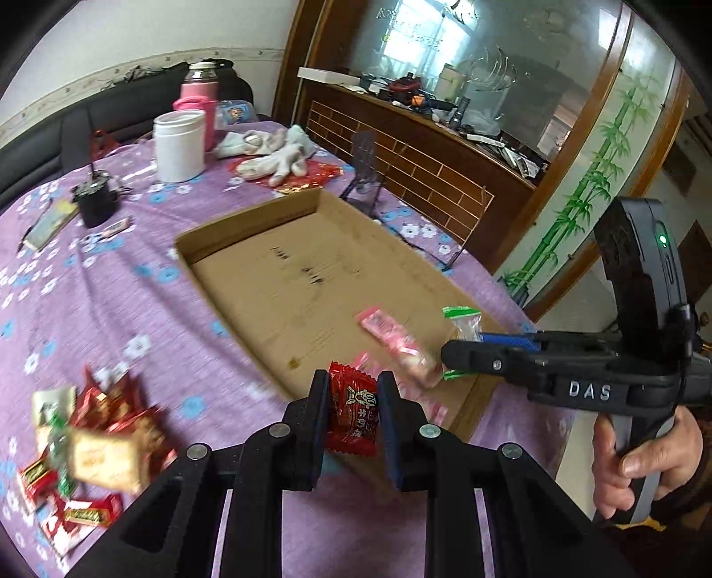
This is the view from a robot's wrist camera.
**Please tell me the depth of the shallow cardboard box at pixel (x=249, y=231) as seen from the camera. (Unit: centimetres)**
29.1 centimetres

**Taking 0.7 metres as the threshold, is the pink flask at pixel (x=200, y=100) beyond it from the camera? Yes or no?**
no

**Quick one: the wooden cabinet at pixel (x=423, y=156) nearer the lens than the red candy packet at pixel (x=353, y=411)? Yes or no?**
no

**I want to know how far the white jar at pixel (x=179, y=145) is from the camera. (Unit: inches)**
11.3 inches

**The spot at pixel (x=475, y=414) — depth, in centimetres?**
19.9 centimetres

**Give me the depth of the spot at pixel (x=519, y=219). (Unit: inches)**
29.8 inches

